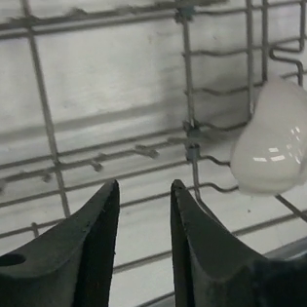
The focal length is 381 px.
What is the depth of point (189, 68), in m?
0.312
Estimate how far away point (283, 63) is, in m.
0.360
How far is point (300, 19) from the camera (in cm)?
34.5
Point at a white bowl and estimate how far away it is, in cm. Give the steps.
Pixel: (279, 140)
Endpoints: (256, 195), (305, 92)
Size in the image = √((305 − 256)² + (195 − 92)²) = 114 px
Physical size ≈ 8.3 cm
Depth = focal length × physical size ÷ size in the image = 381 × 8.3 ÷ 114 = 27.7 cm
